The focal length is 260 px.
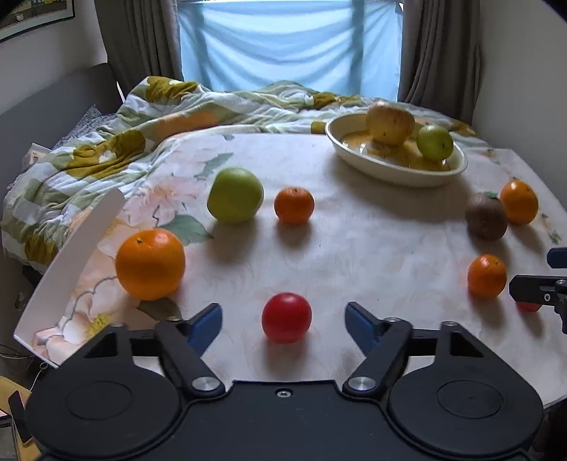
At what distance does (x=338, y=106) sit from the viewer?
0.99 m

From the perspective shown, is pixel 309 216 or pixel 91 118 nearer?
pixel 309 216

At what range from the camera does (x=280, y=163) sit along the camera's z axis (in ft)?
1.03

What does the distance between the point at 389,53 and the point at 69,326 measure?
170.6 cm

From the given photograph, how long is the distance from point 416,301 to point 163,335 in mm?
167

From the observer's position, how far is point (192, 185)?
0.29m

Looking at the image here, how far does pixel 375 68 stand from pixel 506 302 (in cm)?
153.4

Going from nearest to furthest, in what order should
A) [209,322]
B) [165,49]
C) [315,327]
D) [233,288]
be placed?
[209,322]
[315,327]
[233,288]
[165,49]

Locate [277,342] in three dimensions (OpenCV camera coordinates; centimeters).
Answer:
(-0.4, 5.8, 15.5)

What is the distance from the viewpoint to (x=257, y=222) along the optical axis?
0.24 m

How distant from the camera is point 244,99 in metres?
0.86

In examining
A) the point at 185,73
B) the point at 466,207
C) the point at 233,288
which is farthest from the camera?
the point at 185,73

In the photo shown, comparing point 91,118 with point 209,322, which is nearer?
point 209,322

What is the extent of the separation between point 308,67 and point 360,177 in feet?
4.41

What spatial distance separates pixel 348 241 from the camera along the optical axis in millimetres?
220

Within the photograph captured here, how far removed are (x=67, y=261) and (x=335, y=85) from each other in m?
1.55

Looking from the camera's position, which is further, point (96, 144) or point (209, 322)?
point (96, 144)

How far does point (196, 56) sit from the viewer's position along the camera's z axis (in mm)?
1212

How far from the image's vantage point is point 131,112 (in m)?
0.85

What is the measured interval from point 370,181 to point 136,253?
0.24m

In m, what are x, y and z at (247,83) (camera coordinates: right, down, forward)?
(-0.213, -0.973, 1.337)

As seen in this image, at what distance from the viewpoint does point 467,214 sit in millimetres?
215

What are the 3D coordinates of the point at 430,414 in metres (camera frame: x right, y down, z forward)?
(0.034, 0.038, 0.045)
